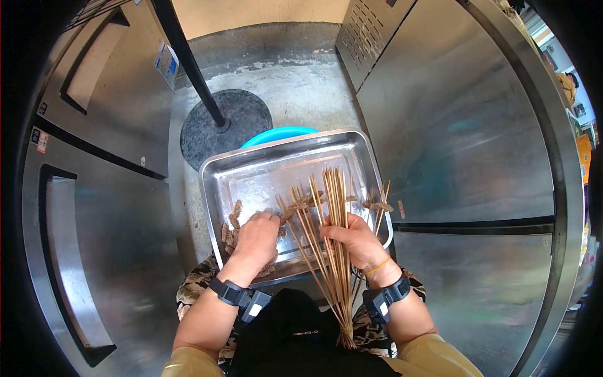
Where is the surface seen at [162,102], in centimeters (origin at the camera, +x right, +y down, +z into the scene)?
(-53.7, -33.1, 49.8)

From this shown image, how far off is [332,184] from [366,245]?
111 mm

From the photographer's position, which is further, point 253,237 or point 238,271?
point 253,237

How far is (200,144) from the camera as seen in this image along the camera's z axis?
69.2 cm

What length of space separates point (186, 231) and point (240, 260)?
552 mm

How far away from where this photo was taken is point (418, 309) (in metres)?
0.246

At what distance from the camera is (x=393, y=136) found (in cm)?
57.5

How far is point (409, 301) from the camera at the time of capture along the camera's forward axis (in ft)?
0.838

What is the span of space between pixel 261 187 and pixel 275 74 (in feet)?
2.386

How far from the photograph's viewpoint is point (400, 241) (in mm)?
681

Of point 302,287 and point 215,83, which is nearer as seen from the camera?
point 302,287

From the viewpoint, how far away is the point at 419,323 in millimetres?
235

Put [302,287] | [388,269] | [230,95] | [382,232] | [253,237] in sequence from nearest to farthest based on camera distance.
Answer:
[388,269], [253,237], [382,232], [302,287], [230,95]

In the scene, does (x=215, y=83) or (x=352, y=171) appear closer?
(x=352, y=171)

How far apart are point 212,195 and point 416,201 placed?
557mm

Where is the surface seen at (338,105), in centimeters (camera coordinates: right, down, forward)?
(14.6, -43.4, 88.5)

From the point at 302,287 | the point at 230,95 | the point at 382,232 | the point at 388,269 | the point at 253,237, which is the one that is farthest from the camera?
the point at 230,95

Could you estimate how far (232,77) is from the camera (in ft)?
2.636

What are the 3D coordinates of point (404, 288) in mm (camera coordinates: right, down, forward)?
(155, 156, 262)

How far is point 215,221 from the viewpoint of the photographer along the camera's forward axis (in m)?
0.374

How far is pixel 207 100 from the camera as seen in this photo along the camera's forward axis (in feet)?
1.694

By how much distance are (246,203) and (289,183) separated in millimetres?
105

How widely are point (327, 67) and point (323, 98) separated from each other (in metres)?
0.236
